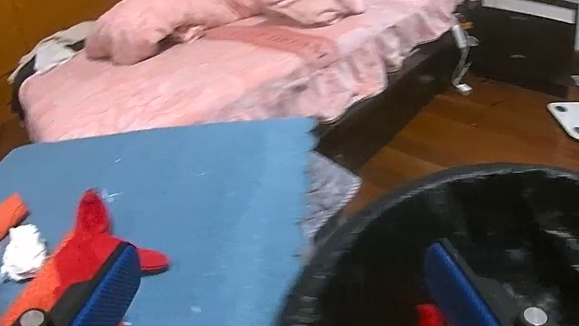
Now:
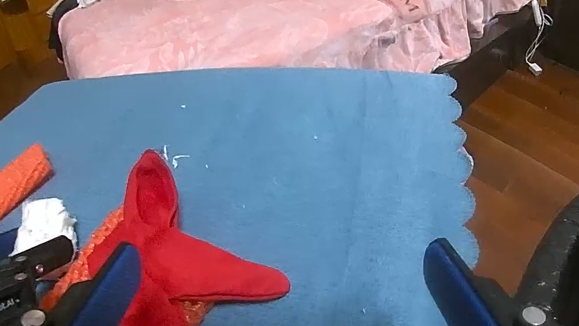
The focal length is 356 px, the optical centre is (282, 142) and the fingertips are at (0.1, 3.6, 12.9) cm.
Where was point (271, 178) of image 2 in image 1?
[169, 202]
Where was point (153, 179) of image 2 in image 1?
[94, 207]
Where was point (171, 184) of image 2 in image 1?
[105, 209]
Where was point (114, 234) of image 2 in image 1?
[69, 243]
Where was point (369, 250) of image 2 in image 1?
[221, 238]
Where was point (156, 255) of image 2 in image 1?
[92, 248]
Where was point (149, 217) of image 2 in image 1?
[92, 230]
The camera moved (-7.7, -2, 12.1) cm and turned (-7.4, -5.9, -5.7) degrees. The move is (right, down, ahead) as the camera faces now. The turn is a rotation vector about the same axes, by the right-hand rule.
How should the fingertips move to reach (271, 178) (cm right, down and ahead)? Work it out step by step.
Same point in image 1: (169, 202)
Lens distortion: too large to triangulate
Depth by eye ≈ 24.8 cm
Right of the camera = (x − centre x) × depth / focal length = (271 − 282) × 24.8 / 356 = -0.8 cm
Down from the camera = (y − centre y) × depth / focal length = (178 − 142) × 24.8 / 356 = 2.5 cm
Offset = (right, down, depth) − fingertips = (-0.8, 2.5, 24.8) − (0.1, 3.6, 12.9) = (-0.9, -1.1, 11.9) cm
Would the fingertips close on that exact spot? no
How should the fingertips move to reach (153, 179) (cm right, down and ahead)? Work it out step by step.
Same point in image 1: (94, 207)
Lens distortion: too large to triangulate
Depth by eye ≈ 21.5 cm
Right of the camera ≈ -8.2 cm
Down from the camera ≈ 2.4 cm
Offset = (right, down, depth) − fingertips = (-8.2, 2.4, 21.5) − (0.1, 3.6, 12.9) = (-8.3, -1.2, 8.6) cm
Would the fingertips close on that exact spot? no
